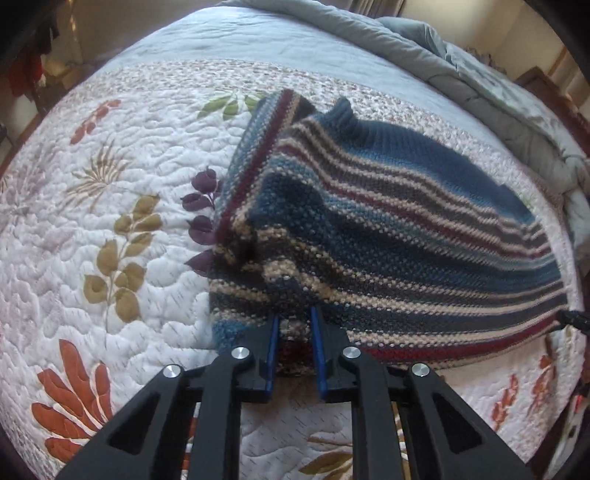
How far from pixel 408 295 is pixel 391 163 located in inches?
4.70

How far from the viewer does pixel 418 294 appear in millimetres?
138

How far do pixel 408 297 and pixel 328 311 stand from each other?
58 millimetres

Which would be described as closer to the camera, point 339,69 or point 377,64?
point 339,69

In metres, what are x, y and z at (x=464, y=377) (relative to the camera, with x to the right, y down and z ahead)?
(0.147, 0.109, 0.131)

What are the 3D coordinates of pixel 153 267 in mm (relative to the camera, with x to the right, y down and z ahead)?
(-93, 11, 128)

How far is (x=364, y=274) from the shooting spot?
138 millimetres

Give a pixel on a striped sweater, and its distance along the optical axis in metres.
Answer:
[387, 229], 0.147 metres

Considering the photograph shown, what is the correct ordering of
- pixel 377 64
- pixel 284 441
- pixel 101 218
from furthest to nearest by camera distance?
pixel 377 64
pixel 101 218
pixel 284 441

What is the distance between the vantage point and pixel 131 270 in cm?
12.2

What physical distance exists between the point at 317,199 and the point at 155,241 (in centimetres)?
11.3

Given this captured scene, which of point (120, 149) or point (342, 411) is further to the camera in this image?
point (120, 149)

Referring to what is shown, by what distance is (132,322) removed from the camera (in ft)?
0.359

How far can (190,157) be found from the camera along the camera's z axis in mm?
173

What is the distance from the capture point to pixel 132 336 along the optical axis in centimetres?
10.6

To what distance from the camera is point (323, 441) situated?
0.350 ft

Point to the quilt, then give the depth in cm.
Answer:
[111,222], 13.2 cm

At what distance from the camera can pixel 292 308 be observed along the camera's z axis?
11.4 cm

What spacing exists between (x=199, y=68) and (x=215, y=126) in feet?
0.721
